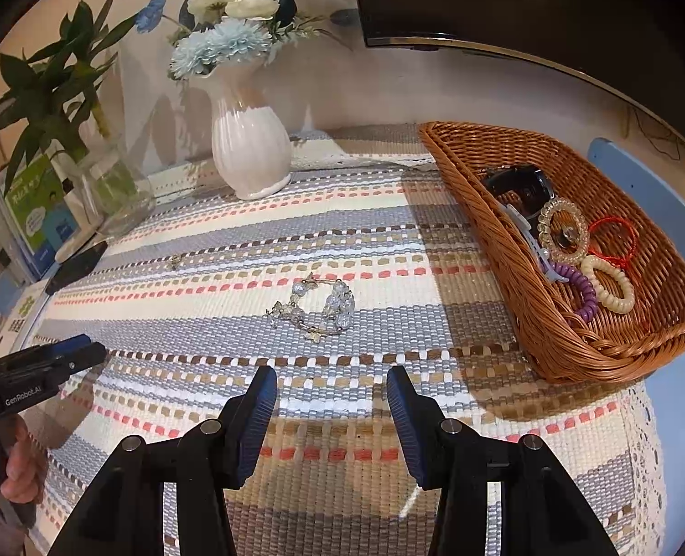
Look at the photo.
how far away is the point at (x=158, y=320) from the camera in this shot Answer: 203 millimetres
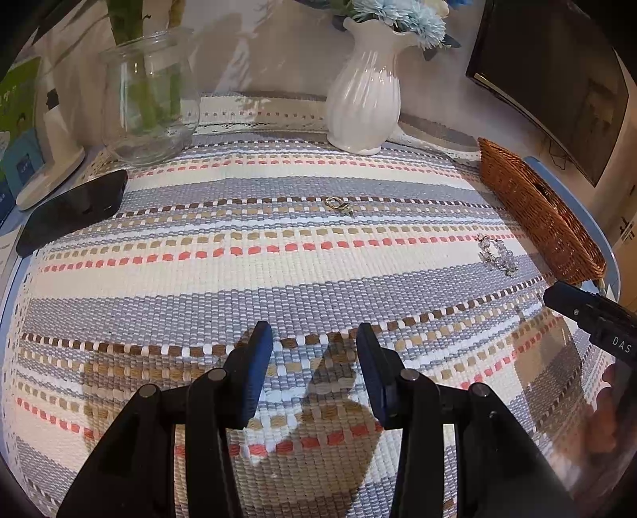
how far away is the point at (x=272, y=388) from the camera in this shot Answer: 111 millimetres
